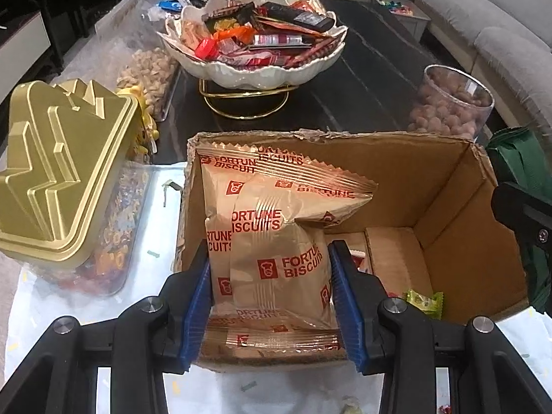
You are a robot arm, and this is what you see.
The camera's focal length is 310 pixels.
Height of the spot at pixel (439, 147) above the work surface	14.2 centimeters
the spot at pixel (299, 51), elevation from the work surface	10.5 centimeters
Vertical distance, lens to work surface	29.7 centimeters
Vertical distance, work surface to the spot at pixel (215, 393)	0.0 centimeters
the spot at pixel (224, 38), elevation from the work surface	11.3 centimeters
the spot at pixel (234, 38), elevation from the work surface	11.4 centimeters
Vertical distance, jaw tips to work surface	17.6 centimeters
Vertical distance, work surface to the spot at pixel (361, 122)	0.0 centimeters
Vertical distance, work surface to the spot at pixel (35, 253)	9.9 centimeters
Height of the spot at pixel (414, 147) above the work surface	14.2 centimeters
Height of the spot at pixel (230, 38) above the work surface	11.3 centimeters
